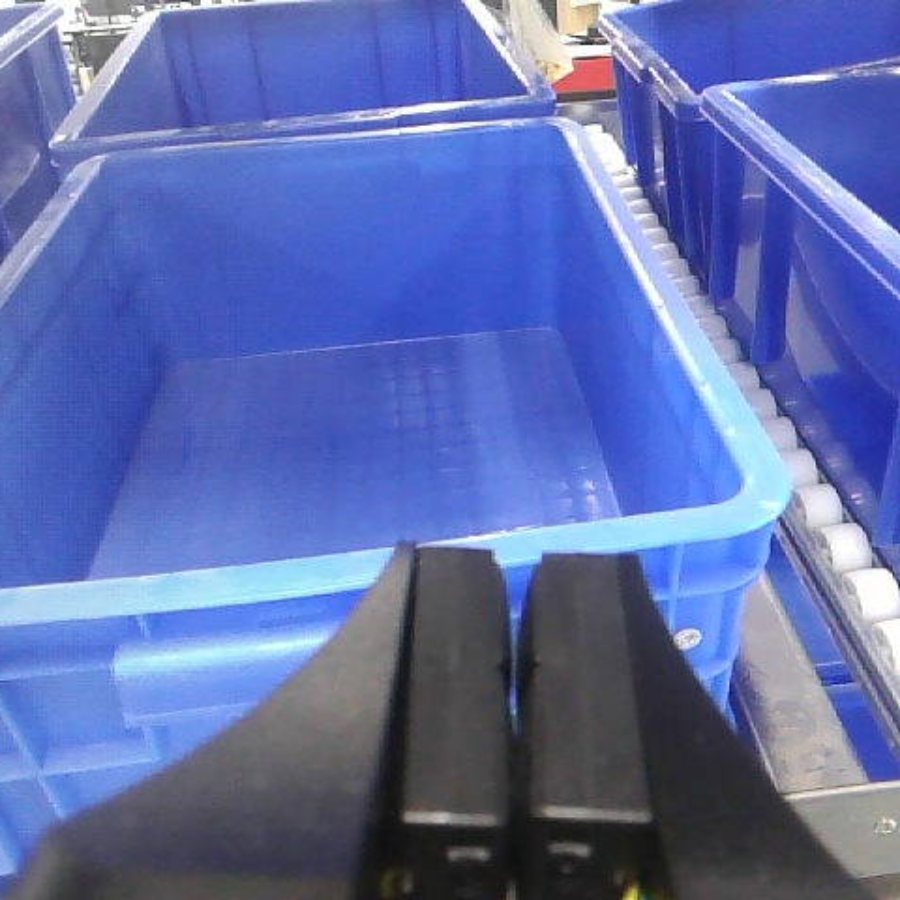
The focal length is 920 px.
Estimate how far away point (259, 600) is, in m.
0.264
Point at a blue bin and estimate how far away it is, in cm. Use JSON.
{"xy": [317, 66], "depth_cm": 105.3}
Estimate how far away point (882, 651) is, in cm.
45.5
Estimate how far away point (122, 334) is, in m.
0.592
